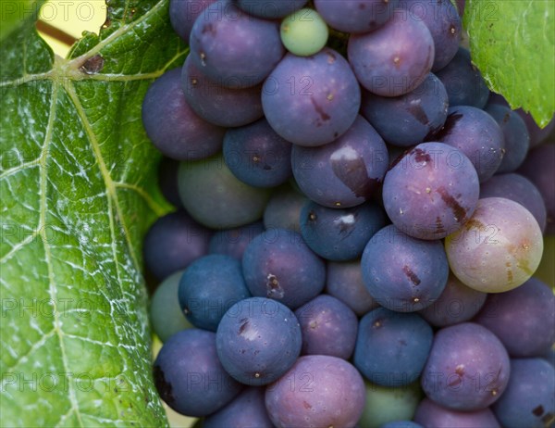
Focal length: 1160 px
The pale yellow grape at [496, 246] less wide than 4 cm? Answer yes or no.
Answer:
yes
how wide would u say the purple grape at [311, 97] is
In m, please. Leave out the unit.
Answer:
0.014
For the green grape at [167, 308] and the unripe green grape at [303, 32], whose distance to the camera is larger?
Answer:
green grape
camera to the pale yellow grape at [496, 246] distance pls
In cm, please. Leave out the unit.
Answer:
17.5
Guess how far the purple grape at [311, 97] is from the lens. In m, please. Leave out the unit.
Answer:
0.168
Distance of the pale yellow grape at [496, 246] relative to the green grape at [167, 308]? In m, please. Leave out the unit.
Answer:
0.059
